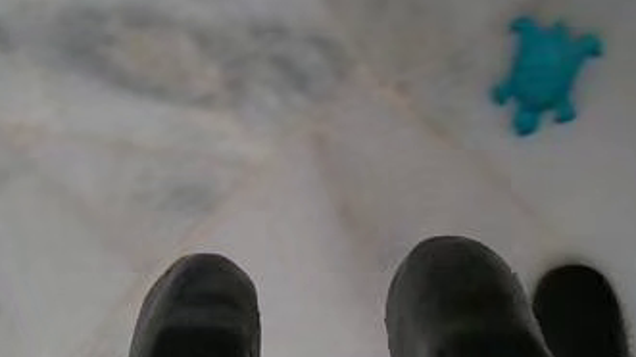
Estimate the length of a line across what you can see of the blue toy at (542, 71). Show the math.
True size ~ 9.1 cm
Endpoints: (518, 132), (562, 24)
Apparent size = sqrt((562 - 518)**2 + (132 - 24)**2) = 117 px
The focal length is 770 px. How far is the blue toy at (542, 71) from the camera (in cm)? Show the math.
Depth = focal length * true size / apparent size = 770 * 9.1 / 117 = 59.9 cm
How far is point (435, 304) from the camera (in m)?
0.080
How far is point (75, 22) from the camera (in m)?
0.683
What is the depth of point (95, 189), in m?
0.676
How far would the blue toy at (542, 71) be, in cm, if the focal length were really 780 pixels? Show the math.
Depth = focal length * true size / apparent size = 780 * 9.1 / 117 = 60.7 cm
